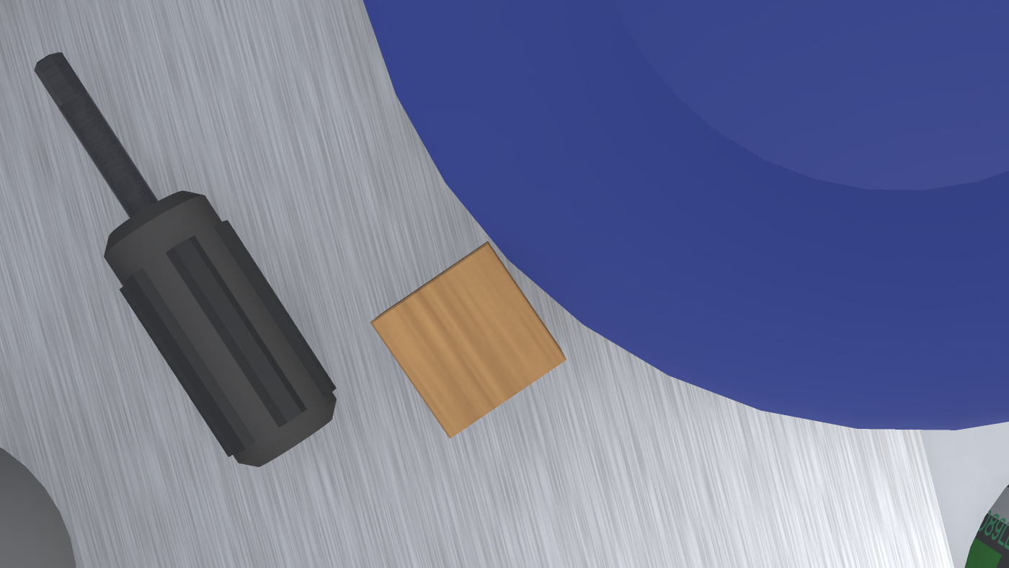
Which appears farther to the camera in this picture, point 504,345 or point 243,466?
point 243,466

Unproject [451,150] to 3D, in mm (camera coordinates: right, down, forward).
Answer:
(-11, -27, 295)

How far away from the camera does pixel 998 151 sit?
0.308 m

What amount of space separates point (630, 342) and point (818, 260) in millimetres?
44

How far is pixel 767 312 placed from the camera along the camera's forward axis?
0.984 feet

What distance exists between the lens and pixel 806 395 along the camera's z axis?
0.976 ft

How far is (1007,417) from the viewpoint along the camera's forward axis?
29.7 centimetres

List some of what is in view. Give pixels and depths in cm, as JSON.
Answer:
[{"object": "screwdriver", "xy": [202, 299], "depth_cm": 28.7}]

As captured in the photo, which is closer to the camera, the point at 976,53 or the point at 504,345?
the point at 504,345

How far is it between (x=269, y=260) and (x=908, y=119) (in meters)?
0.141

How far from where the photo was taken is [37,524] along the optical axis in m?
0.299

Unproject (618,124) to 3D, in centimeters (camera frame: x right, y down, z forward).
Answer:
(2.4, -3.4, 30.2)

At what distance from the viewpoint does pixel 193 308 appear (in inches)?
11.30

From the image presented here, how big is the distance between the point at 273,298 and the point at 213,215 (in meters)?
0.021

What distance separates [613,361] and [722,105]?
60 millimetres

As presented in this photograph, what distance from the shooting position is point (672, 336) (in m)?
0.297

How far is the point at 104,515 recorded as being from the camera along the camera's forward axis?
0.314 m
